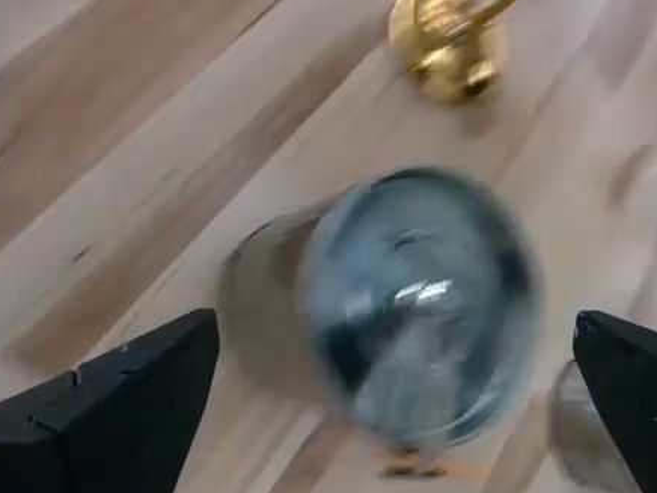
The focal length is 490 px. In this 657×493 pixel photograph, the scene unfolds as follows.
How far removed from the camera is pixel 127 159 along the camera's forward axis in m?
0.19

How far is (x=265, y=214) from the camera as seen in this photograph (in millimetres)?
209

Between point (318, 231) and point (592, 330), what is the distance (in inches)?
2.55

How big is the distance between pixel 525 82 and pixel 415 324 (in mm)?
212

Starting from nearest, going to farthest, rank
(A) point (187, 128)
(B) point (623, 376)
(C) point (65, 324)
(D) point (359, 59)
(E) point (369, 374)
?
1. (B) point (623, 376)
2. (E) point (369, 374)
3. (C) point (65, 324)
4. (A) point (187, 128)
5. (D) point (359, 59)

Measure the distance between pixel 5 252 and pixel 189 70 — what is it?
0.317 feet

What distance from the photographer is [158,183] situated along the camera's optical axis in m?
0.19

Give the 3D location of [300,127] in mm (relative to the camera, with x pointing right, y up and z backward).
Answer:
(-12, 53, -219)

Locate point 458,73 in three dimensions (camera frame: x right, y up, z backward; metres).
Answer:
(0.067, 0.089, -0.249)

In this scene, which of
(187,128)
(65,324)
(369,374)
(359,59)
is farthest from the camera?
(359,59)

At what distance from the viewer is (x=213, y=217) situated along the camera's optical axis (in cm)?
20.0

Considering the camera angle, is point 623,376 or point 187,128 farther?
point 187,128

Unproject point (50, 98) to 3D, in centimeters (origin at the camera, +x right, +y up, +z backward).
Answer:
(-10.0, 5.3, -18.0)

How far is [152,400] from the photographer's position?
81mm

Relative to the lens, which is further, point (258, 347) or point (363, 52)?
point (363, 52)

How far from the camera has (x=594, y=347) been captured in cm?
9.5

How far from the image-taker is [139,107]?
0.19 meters

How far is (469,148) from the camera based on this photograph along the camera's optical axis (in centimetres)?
25.8

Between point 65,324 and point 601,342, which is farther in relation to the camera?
point 65,324

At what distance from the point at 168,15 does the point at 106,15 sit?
2.3 centimetres

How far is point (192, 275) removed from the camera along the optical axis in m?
0.19

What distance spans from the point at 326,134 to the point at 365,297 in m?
0.12
